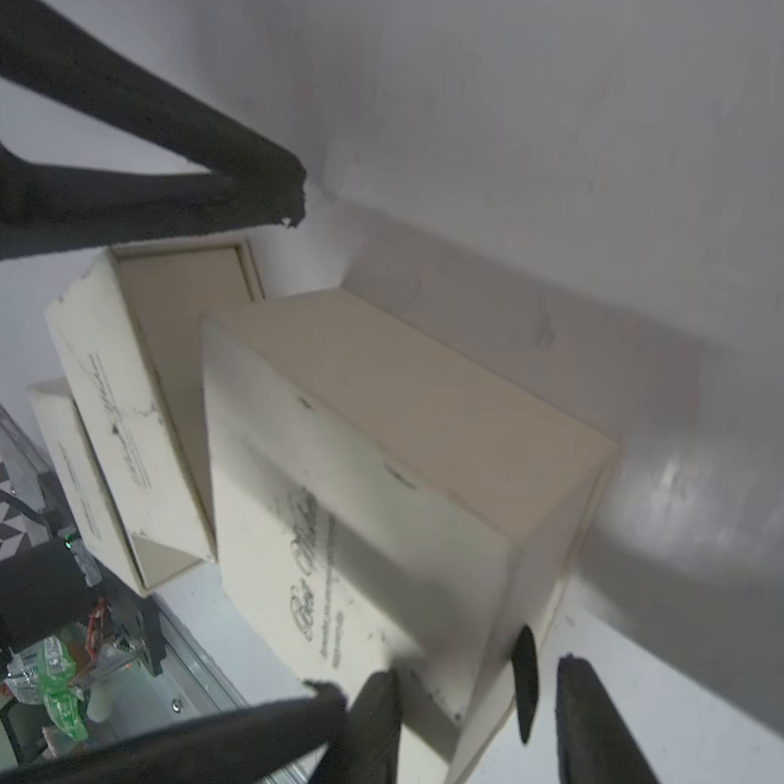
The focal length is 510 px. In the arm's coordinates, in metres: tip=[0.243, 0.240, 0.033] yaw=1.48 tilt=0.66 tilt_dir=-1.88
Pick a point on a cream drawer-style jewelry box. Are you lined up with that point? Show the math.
Cream drawer-style jewelry box: pixel (392, 476)
Where the gripper would land, going straight down: (450, 682)
Error right in the image ~ -0.005 m
Error up in the image ~ 0.042 m
Image right, in the arm's axes = (cos(yaw), sin(yaw)) = (cos(1.48), sin(1.48)) = (0.091, 0.996)
Image up, in the arm's axes = (-sin(yaw), cos(yaw)) = (-0.996, 0.091)
Move = error right * image right + error up * image up = -0.005 * (0.091, 0.996) + 0.042 * (-0.996, 0.091) = (-0.042, -0.001) m
New position = tip + move = (0.243, 0.240) + (-0.042, -0.001) = (0.201, 0.239) m
Distance to move = sqrt((-0.042)**2 + (-0.001)**2) = 0.042 m
Lined up (within 0.02 m)? 0.042 >= 0.02, so no
